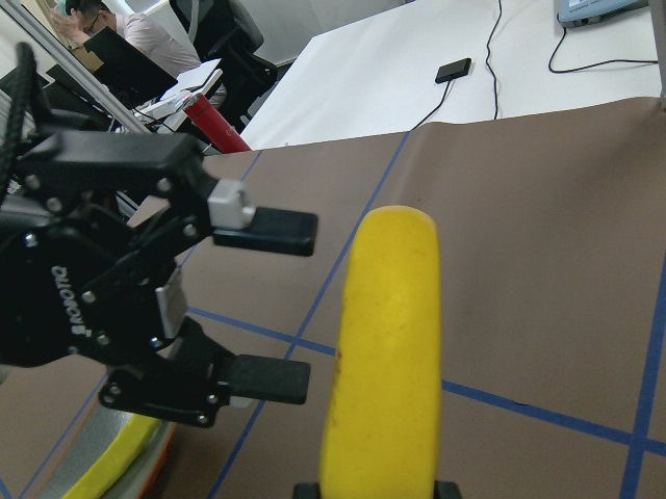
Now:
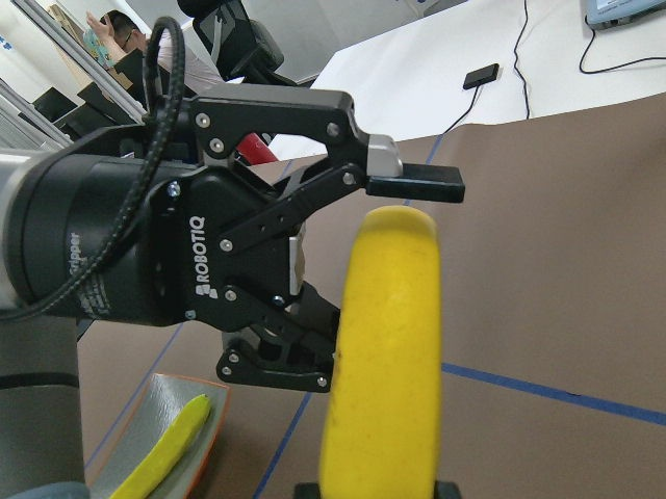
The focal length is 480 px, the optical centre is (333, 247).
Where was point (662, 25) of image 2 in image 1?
[631, 26]
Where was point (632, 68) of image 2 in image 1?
[599, 69]
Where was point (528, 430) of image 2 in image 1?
[473, 439]
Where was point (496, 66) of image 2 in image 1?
[469, 60]
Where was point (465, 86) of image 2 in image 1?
[437, 80]
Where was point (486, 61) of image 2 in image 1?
[459, 55]
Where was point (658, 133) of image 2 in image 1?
[615, 142]
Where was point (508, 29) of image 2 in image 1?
[482, 22]
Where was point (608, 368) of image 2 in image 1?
[552, 379]
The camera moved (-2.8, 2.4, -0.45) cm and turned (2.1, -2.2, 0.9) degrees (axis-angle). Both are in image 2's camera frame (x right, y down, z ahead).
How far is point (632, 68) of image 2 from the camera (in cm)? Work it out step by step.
In image 1: (599, 69)
Lens distortion: small
Without the rotation = (599, 69) rotated by (-2.1, 2.2, -0.9) degrees = (617, 81)
Parallax in x = 617 - 632 = -15 px
Pixels from centre = 617 - 333 = 284 px
Depth = (focal length * move right - pixels from centre * move ahead) / parallax = (480 * (-2.8) - 284 * (-0.45)) / (-15) = (-1344 - (-127.8)) / (-15) = -1216.2 / (-15) = 81.1 cm
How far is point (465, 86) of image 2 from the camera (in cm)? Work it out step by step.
In image 1: (437, 80)
Lens distortion: small
Without the rotation = (437, 80) rotated by (-2.1, 2.2, -0.9) degrees = (453, 96)
Parallax in x = 453 - 465 = -12 px
Pixels from centre = 453 - 333 = 120 px
Depth = (focal length * move right - pixels from centre * move ahead) / parallax = (480 * (-2.8) - 120 * (-0.45)) / (-12) = (-1344 - (-54)) / (-12) = -1290 / (-12) = 107.5 cm
